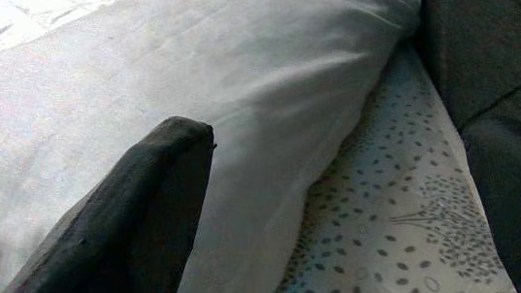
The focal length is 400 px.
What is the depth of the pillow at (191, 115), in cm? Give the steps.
Real size: about 22.6 cm
Opposite edges: (44, 37), (313, 181)
Size in pixels = sqrt((313 - 44)^2 + (181 - 37)^2) = 305 px
Depth = focal length * real size / size in pixels = 400 * 22.6 / 305 = 29.6 cm
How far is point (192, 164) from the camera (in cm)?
8.6
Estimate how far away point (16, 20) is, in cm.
73.6
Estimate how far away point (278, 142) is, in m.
0.238
